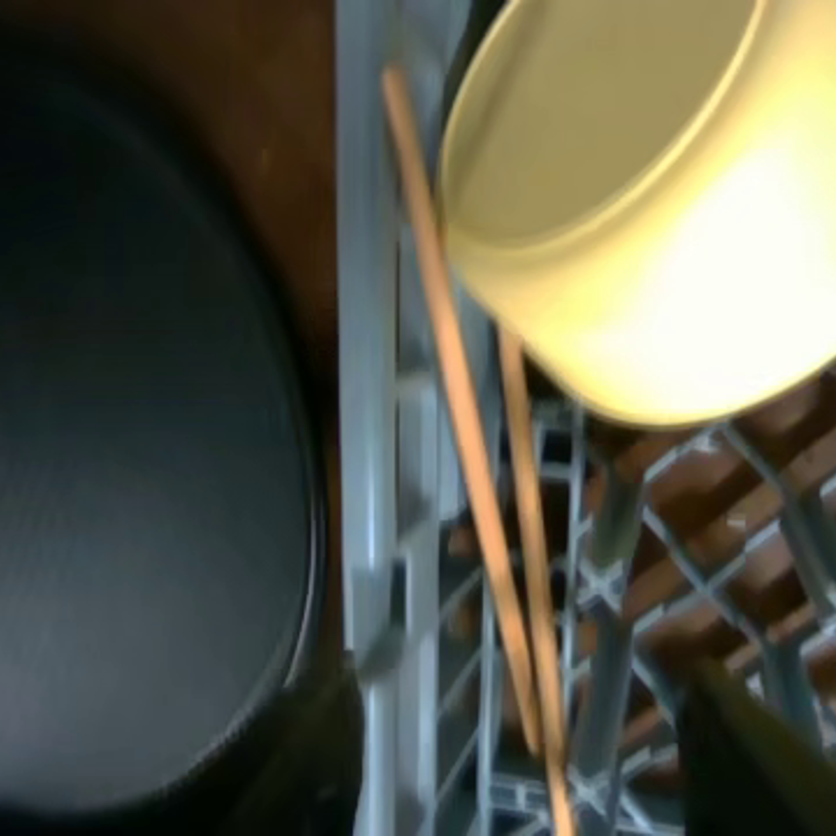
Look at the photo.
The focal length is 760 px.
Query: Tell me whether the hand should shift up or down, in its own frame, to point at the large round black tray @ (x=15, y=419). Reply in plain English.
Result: You'd move down.
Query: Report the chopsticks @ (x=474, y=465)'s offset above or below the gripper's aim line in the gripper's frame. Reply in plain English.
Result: Shift 2.7cm down.
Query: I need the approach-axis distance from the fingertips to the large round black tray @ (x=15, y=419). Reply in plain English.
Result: Close to 21.2cm.
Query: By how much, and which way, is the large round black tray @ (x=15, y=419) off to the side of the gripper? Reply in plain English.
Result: Something like 21.2cm to the left.
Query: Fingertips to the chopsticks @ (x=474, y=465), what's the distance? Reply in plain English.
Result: Looks like 11.5cm.
